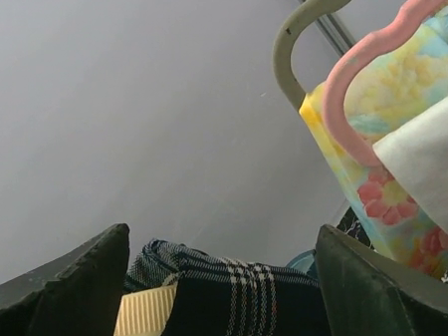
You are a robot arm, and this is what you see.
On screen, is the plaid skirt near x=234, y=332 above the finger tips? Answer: no
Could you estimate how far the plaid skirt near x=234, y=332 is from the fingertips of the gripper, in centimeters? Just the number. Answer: 6.1
